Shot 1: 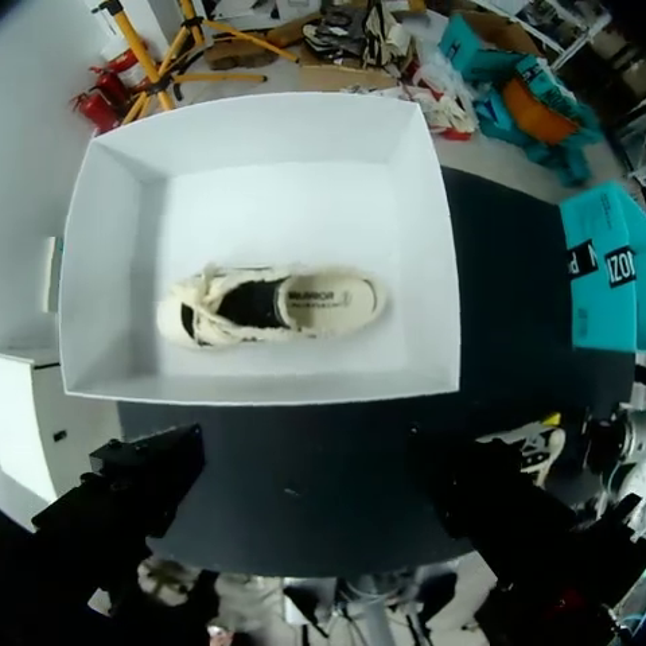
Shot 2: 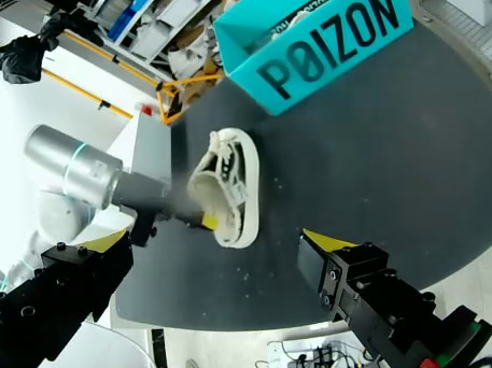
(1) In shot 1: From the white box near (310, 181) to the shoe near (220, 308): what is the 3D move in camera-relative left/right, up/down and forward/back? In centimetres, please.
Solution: left 9.7; down 17.9; back 5.6
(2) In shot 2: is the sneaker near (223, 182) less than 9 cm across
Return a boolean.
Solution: false
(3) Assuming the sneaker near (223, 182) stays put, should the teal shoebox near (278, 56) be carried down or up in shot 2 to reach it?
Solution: down
